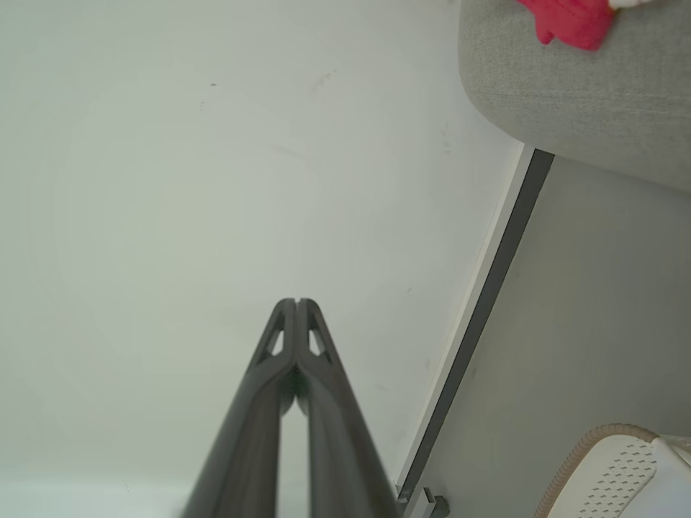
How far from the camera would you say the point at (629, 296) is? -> 52.5 centimeters.
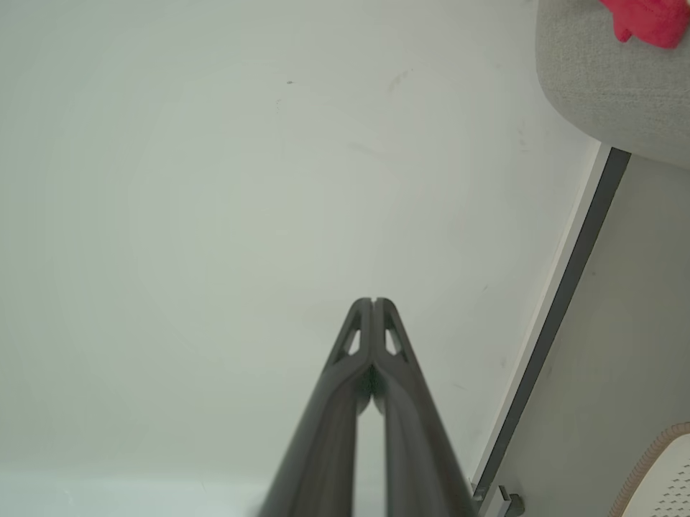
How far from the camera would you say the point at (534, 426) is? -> 79.1 centimeters.
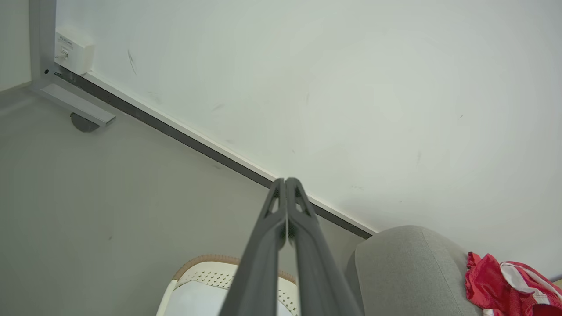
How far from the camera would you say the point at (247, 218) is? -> 68.9 centimeters.
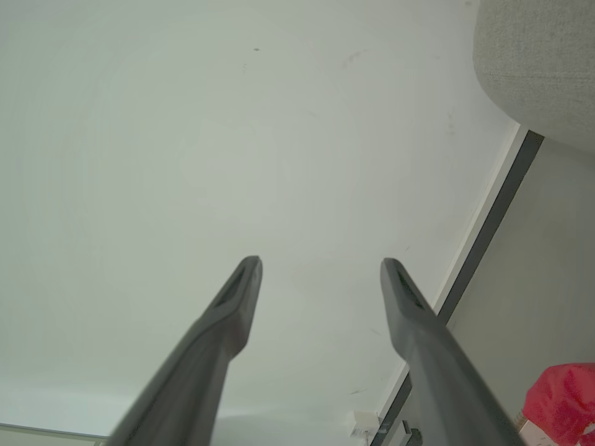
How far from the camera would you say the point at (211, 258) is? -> 72.9 centimeters.
